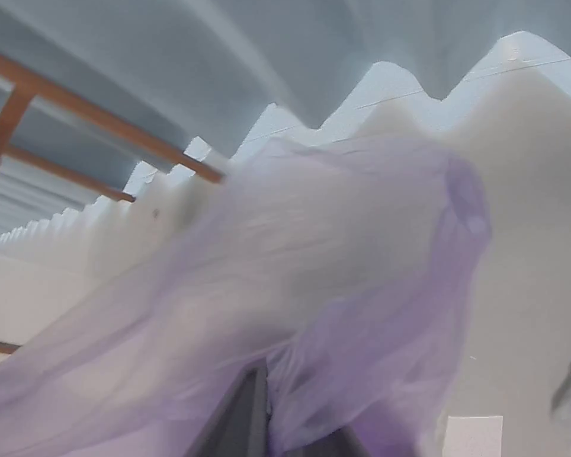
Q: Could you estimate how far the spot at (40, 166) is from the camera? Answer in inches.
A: Approximately 22.3 inches.
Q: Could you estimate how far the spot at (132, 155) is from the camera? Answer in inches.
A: Approximately 25.1 inches.
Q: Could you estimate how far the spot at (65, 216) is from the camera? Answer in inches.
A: Approximately 40.7 inches.
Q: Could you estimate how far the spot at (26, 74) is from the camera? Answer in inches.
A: Approximately 11.6 inches.
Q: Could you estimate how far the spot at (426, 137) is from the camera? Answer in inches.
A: Approximately 17.4 inches.
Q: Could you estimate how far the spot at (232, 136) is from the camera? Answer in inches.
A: Approximately 22.3 inches.
